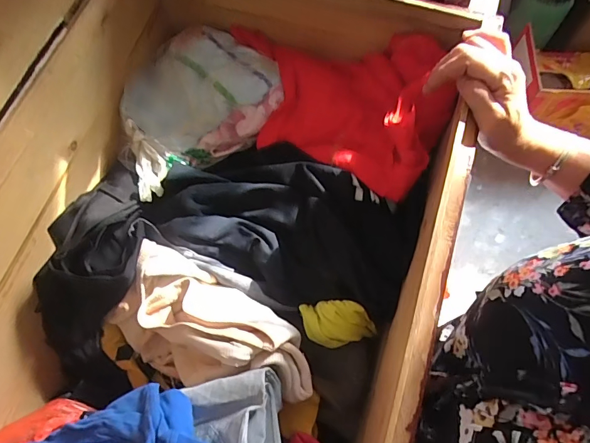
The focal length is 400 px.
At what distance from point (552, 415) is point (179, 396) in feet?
1.123

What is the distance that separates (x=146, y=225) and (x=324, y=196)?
24.5cm

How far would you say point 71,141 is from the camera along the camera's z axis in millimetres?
484

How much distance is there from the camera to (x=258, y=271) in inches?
20.32

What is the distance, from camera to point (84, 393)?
1.930 feet

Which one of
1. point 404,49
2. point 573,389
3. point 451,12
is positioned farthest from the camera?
point 404,49

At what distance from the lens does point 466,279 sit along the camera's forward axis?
1392mm

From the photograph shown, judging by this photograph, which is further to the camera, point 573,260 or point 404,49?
point 404,49

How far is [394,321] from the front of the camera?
0.452 meters

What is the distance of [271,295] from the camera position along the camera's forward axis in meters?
0.519

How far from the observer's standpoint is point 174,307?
1.709 feet

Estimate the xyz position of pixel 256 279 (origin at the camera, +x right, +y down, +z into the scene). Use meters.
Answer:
(-0.050, 0.077, 0.519)

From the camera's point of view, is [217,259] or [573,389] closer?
[573,389]

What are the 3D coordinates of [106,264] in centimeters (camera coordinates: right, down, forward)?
(-24.9, 5.7, 52.6)

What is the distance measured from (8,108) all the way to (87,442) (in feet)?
1.151

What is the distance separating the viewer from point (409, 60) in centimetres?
48.6

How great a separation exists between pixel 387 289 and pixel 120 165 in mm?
396

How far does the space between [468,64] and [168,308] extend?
0.446 m

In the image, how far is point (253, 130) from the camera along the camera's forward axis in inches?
21.33

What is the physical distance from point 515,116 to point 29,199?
52.0 cm

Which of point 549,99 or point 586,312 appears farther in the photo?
point 549,99

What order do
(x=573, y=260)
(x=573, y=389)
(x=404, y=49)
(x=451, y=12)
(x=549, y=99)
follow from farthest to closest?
(x=549, y=99)
(x=404, y=49)
(x=451, y=12)
(x=573, y=260)
(x=573, y=389)

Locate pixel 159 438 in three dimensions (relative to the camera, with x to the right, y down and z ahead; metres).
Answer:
(-0.123, 0.198, 0.361)
